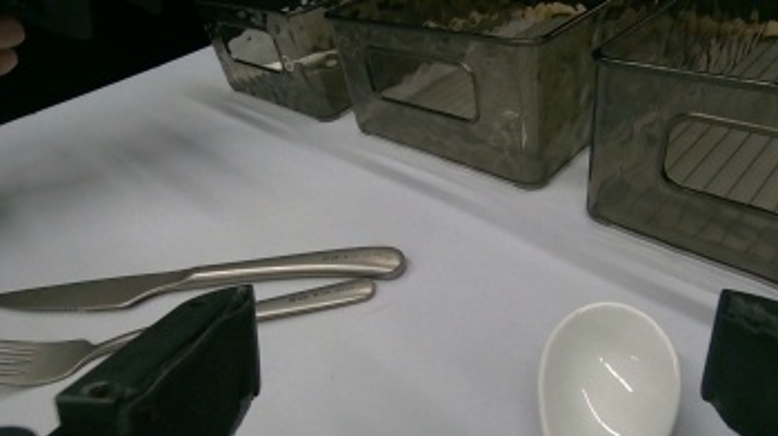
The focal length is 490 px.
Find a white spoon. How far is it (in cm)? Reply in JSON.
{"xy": [610, 372], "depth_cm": 15.4}
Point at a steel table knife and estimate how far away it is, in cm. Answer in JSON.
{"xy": [363, 261], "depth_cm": 22.6}
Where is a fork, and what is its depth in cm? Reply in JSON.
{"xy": [7, 361], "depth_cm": 21.6}
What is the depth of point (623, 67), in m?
0.177
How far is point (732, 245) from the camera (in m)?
0.186
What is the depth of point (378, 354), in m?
0.191
